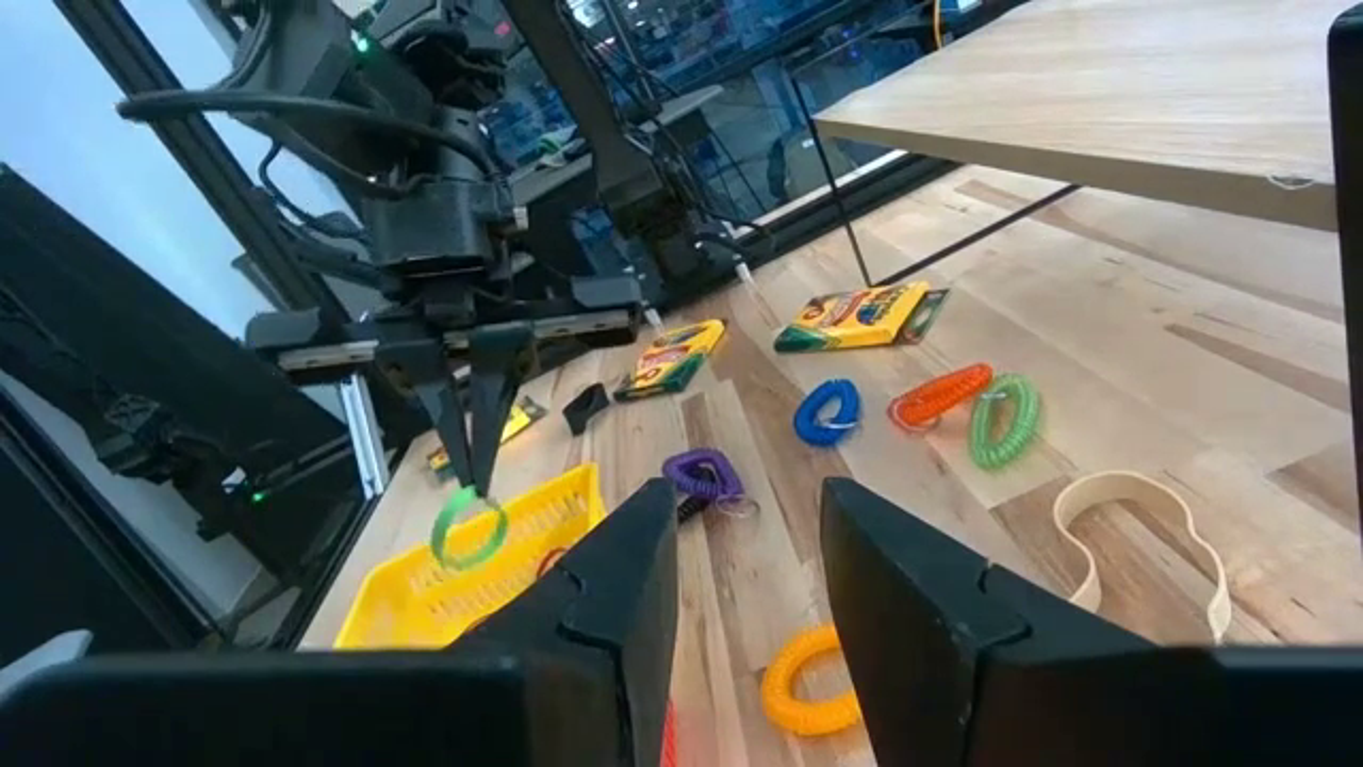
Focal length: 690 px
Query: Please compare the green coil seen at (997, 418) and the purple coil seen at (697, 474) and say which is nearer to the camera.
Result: The green coil, it seems.
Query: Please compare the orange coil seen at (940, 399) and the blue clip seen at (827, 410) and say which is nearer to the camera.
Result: The orange coil, it seems.
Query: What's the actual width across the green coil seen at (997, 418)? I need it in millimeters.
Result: Something like 32 mm.
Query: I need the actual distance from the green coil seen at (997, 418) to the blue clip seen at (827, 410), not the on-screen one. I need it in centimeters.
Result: 11.2 cm
